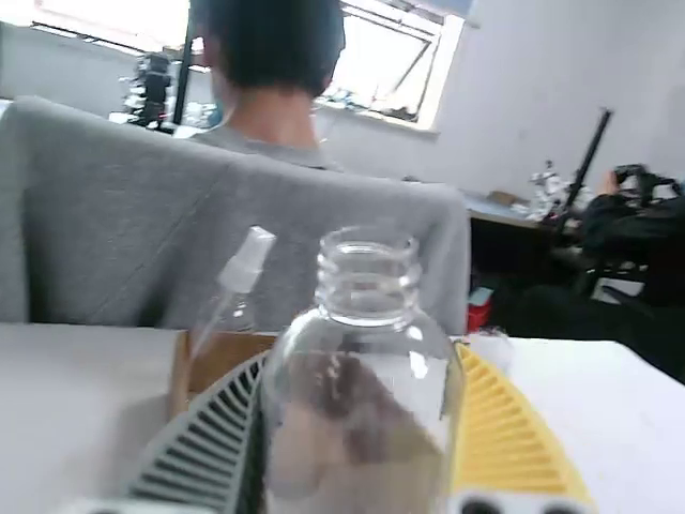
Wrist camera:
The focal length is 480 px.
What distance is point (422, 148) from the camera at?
In this image, the depth of point (422, 148) is roughly 129.0 in.
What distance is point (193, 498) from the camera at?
In this image, the depth of point (193, 498) is roughly 3.1 in.
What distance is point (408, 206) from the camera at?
In this image, the depth of point (408, 206) is roughly 21.4 in.
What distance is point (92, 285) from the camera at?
In this image, the depth of point (92, 285) is roughly 18.4 in.
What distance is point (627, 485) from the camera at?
In this image, the depth of point (627, 485) is roughly 17.7 in.
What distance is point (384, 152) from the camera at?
In this image, the depth of point (384, 152) is roughly 128.3 in.
